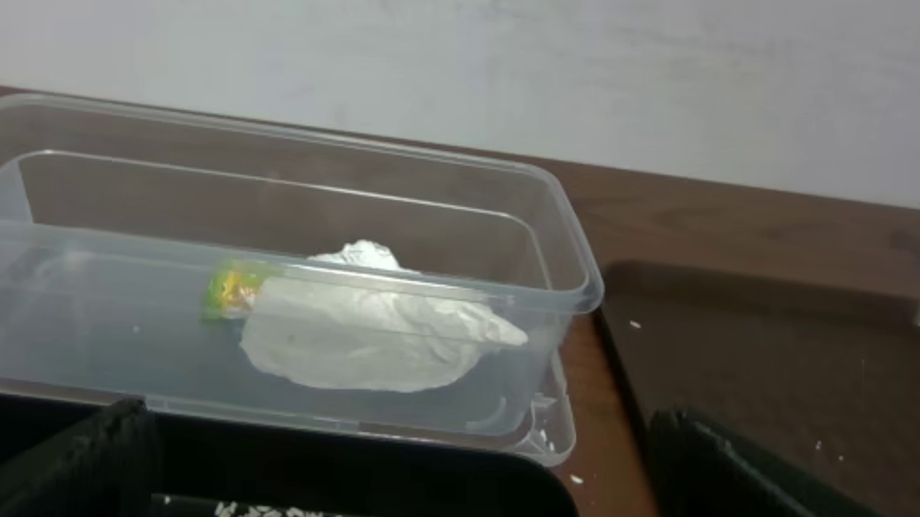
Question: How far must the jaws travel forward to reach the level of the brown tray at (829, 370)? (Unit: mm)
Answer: 231 mm.

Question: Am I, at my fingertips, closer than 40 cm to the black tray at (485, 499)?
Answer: Yes.

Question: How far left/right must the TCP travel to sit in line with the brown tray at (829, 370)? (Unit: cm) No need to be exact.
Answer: 28 cm right.

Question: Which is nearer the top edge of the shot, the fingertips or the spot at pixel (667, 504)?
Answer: The fingertips.

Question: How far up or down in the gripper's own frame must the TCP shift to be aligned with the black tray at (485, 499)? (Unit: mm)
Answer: 140 mm down.

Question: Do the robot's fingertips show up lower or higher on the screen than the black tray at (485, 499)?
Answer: Higher.

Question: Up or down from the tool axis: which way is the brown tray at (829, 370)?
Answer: Down.

